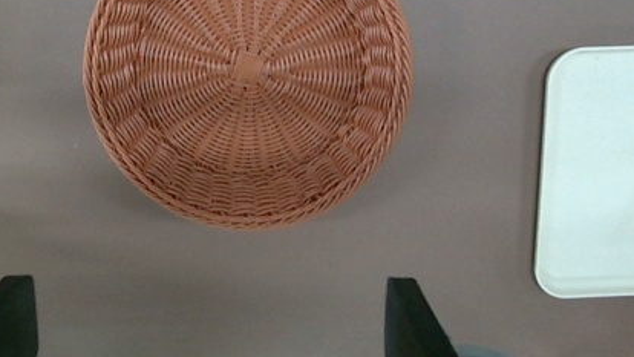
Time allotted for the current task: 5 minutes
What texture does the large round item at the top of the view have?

A woven, wicker-like texture

How far ahead, along the approach direction, is the basket located at 248,63 from the gripper fingers (cm)? Format: JSON

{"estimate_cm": 41.7}

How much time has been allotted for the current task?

The time allotted for the current task is 5 minutes.

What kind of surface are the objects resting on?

The objects are resting on a plain, flat, greyish surface.

Measure the sideways offset of the basket located at 248,63 from the jaws. Report lengths in cm. Format: JSON Count right as positive.

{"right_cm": 0.4}

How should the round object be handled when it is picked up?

It should be grasped gently by its rim so that its sides are not crushed.

